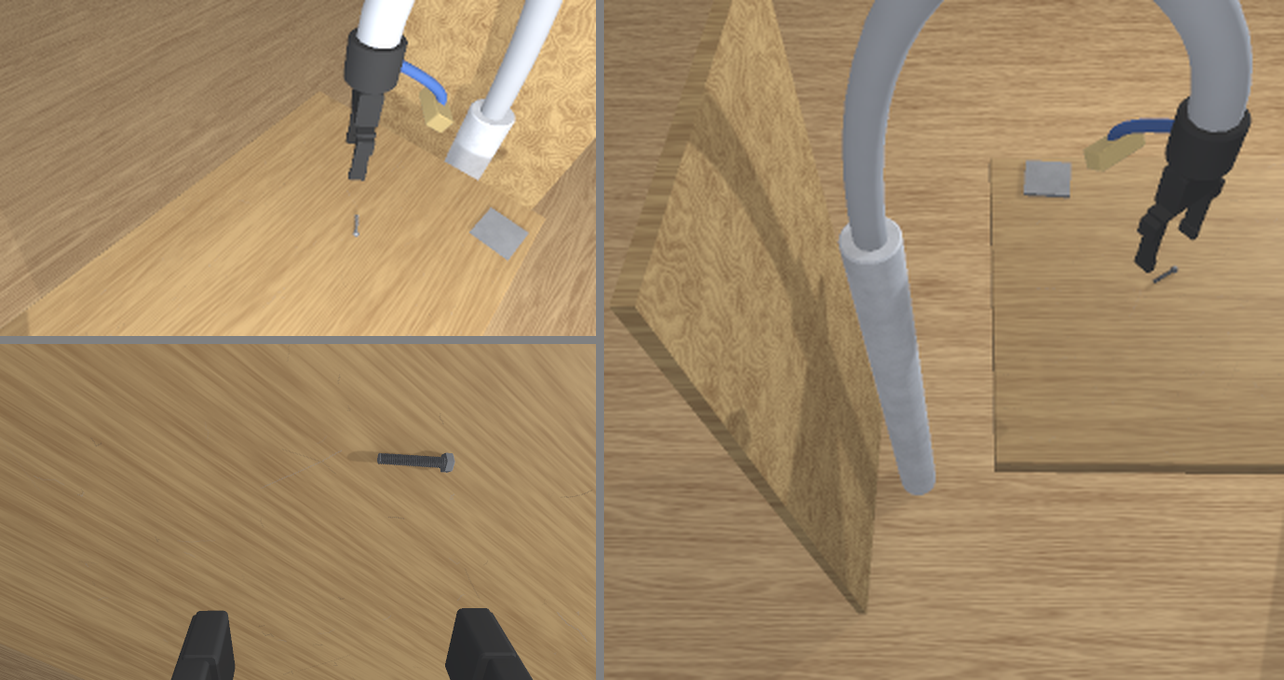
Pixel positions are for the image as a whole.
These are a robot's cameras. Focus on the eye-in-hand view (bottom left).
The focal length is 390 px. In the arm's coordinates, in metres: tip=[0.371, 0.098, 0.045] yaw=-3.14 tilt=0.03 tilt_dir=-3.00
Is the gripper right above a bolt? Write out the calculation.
Bolt: at (419, 461)
Going straight down, the gripper lands at: (317, 484)
Offset right in the image ≈ 0.052 m
Offset up in the image ≈ 0.015 m
Image right, in the arm's axes = (cos(yaw), sin(yaw)) = (cos(-3.14), sin(-3.14)) = (-1.000, -0.002)
Image up, in the arm's axes = (-sin(yaw), cos(yaw)) = (0.002, -1.000)
Move = offset right × image right + offset up × image up = 0.052 × (-1.000, -0.002) + 0.015 × (0.002, -1.000) = (-0.052, -0.015) m
Target = tip + move = (0.371, 0.098) + (-0.052, -0.015) = (0.319, 0.083) m
Distance to move = √((-0.052)² + (-0.015)²) = 0.054 m
Lined up (within 0.02 m)? 0.054 ≥ 0.02, so no
